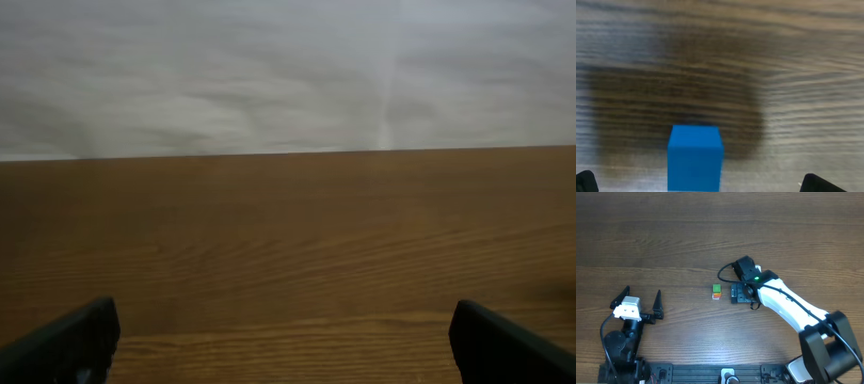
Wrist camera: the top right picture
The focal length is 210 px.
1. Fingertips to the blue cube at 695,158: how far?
13 millimetres in a straight line.
